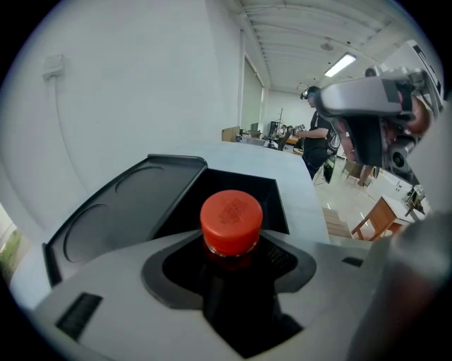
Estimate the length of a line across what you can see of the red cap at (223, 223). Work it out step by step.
Actual size ≈ 4.4 cm
Opposite edges: (200, 223), (262, 223)
Size in the image = 262 − 200 = 62 px
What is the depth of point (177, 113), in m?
0.636
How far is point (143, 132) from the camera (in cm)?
46.8
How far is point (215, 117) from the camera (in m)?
1.092
